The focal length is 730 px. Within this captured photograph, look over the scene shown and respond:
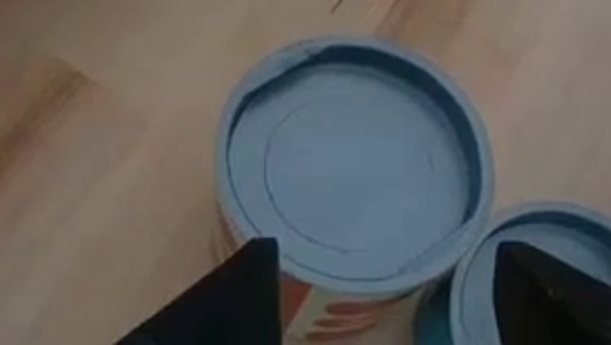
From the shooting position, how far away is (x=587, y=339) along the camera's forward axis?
0.253ft

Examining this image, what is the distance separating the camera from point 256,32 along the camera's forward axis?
0.244 m

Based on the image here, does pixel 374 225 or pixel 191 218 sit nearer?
pixel 374 225

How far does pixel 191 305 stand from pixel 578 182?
18.8 cm

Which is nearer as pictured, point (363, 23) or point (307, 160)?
point (307, 160)

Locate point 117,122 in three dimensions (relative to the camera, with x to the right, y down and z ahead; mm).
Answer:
(-57, -16, 224)

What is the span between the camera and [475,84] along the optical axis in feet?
0.815

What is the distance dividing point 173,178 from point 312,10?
78 mm

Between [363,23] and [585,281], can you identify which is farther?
[363,23]

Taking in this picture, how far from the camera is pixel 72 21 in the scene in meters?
0.236

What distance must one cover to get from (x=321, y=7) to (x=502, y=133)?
0.076 meters

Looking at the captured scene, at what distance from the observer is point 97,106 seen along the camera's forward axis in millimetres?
225

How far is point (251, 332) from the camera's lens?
0.080 metres

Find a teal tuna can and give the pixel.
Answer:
(484, 328)

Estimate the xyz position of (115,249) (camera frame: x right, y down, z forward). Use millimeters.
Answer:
(-54, 22, 209)

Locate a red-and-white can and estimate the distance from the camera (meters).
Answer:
(352, 182), 0.172 meters

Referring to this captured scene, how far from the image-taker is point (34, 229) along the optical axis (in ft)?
0.683

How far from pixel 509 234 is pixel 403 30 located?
88mm

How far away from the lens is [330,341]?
0.208 metres
